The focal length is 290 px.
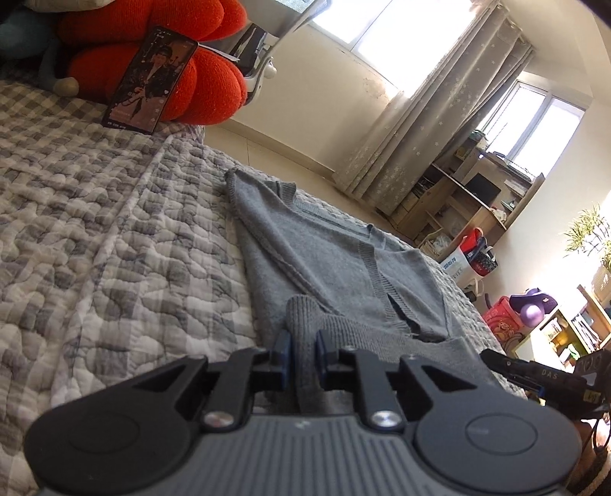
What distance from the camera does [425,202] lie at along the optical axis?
2.365 m

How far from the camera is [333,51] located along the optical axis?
5.688 feet

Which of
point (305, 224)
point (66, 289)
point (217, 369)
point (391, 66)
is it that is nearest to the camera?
point (217, 369)

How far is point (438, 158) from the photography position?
233.0cm

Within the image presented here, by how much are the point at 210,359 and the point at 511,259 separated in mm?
2172

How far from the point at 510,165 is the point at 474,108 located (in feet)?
2.017

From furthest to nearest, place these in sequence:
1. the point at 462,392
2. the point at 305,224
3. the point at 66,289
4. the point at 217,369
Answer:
the point at 305,224 > the point at 66,289 > the point at 217,369 > the point at 462,392

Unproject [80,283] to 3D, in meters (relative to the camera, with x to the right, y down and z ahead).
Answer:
(-0.123, 0.008, 0.124)

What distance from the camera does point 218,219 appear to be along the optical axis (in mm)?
242

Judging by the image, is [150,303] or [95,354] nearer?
[95,354]

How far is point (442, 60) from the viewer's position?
5.255 ft

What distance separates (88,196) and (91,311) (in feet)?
0.388

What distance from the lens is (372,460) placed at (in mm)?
49

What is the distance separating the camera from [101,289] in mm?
125

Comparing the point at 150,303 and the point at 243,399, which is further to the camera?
the point at 150,303

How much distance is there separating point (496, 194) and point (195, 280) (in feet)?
8.547

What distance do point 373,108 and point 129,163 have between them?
237.3 cm

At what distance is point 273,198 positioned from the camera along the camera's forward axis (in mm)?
295

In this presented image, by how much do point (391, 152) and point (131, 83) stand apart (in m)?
2.184

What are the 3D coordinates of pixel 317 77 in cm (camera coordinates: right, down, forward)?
(13.0, -149.1, 186.0)

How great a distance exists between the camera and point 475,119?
6.858 ft

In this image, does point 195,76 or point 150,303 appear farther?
point 195,76

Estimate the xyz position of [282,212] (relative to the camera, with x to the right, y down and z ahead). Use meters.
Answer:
(-0.020, -0.058, 0.294)
